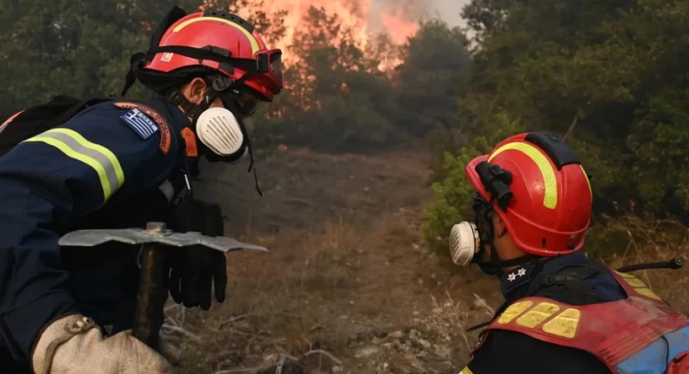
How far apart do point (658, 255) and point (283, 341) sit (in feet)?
15.8

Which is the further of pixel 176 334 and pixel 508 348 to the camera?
pixel 176 334

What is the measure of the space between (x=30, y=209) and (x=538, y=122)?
31.3 feet

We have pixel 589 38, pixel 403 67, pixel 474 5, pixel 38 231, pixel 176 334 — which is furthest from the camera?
pixel 403 67

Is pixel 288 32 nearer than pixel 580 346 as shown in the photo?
No

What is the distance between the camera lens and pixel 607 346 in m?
1.57

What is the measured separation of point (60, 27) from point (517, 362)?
13744 millimetres

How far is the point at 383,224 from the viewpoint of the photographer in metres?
12.6

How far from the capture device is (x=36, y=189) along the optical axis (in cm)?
135

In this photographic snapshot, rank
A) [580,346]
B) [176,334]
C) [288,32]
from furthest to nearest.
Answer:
[288,32] → [176,334] → [580,346]

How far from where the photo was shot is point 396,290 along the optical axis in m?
8.41

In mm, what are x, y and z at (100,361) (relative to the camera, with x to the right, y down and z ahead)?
(-550, 393, 1255)

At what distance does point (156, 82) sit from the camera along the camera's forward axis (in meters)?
2.23

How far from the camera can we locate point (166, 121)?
5.85 feet

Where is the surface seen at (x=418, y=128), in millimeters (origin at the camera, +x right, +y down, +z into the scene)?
(3678, -2942, 27911)

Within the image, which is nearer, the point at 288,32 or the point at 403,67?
the point at 288,32

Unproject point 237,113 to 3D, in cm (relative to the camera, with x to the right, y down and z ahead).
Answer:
(-45, -31, 231)

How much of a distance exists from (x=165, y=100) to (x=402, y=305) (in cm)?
615

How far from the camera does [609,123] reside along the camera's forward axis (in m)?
9.74

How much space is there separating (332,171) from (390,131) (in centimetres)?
637

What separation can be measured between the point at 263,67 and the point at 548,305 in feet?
4.72

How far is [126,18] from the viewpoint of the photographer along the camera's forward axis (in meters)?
13.5

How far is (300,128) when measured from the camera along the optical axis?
24107mm
